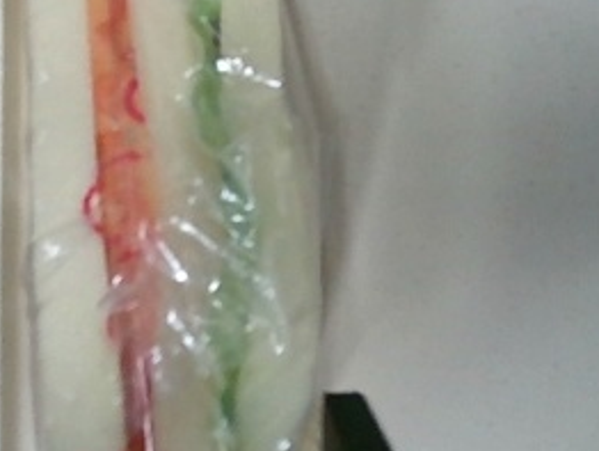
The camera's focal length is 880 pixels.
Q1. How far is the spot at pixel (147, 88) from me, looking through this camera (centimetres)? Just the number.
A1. 15.3

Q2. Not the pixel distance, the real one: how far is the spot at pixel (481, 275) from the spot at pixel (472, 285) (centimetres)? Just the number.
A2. 0.3

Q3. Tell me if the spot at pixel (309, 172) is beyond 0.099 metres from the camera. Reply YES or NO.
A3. YES

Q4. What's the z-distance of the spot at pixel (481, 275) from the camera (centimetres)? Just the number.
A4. 22.6

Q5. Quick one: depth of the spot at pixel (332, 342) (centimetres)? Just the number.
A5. 23.3

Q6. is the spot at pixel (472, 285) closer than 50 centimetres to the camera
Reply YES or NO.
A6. YES

